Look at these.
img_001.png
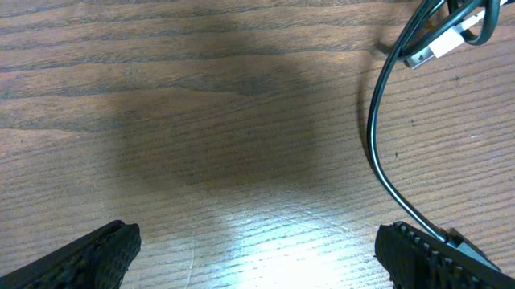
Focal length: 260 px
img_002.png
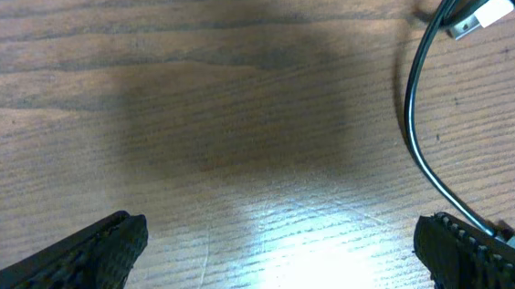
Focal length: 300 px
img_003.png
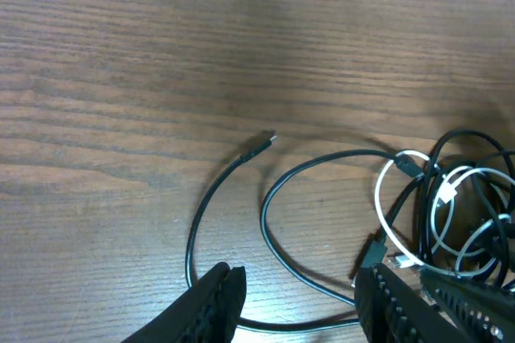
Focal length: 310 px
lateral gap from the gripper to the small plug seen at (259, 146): left 31 millimetres
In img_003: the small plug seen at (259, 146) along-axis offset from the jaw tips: 151 millimetres
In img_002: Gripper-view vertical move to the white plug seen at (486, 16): up
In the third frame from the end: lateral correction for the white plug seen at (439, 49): right
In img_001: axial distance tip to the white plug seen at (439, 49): 76 millimetres
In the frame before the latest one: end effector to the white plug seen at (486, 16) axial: 76 millimetres
